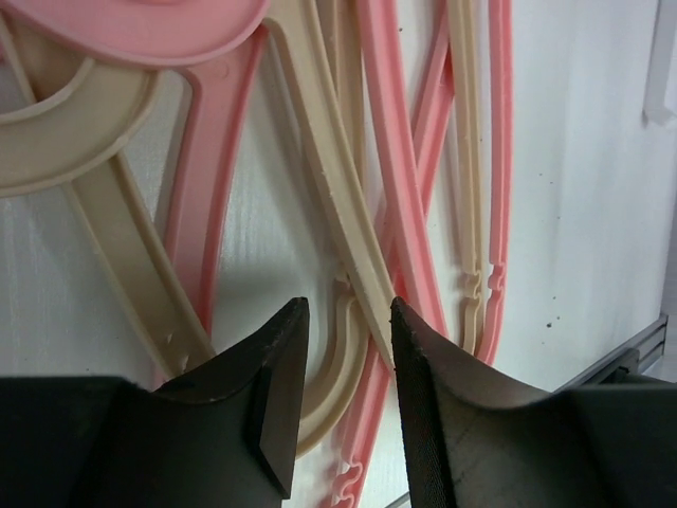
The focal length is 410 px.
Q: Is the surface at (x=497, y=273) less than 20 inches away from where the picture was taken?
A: Yes
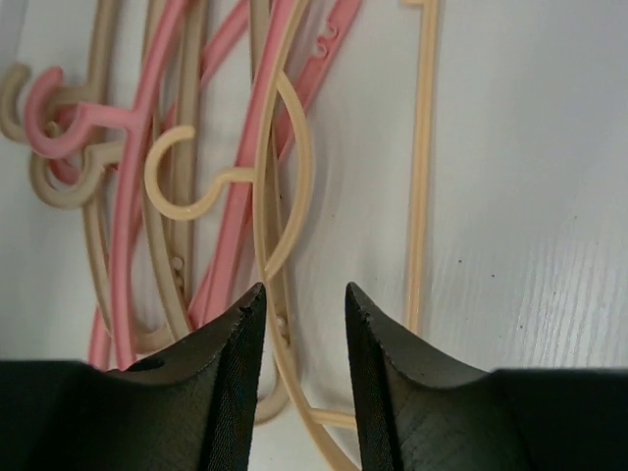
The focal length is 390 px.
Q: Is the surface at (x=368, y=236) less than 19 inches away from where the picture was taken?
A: Yes
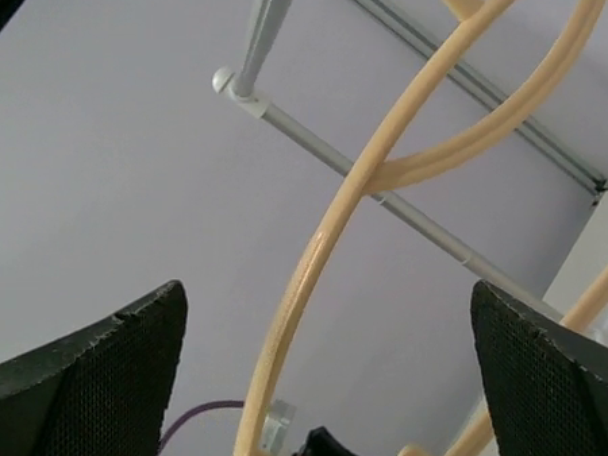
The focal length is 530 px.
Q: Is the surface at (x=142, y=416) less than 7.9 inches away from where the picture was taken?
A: Yes
